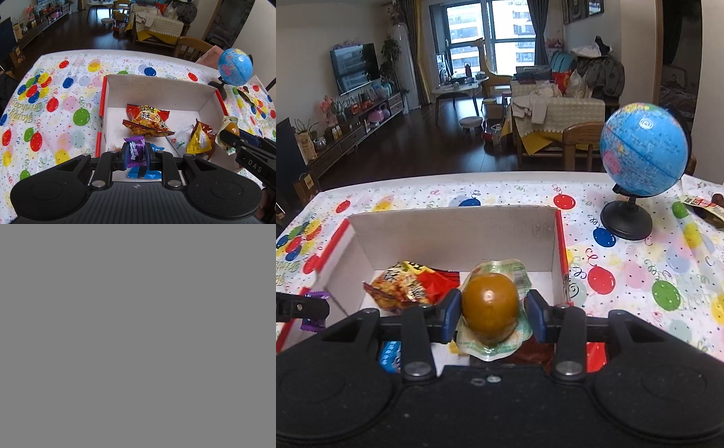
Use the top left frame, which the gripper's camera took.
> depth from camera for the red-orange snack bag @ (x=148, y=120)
24.5 cm, roughly.
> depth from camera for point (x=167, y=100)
31.3 cm, roughly.
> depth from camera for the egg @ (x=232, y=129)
16.1 cm, roughly.
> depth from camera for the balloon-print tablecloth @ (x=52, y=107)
29.4 cm, roughly.
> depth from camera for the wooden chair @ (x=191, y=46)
69.1 cm, roughly.
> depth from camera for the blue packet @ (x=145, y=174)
23.1 cm, roughly.
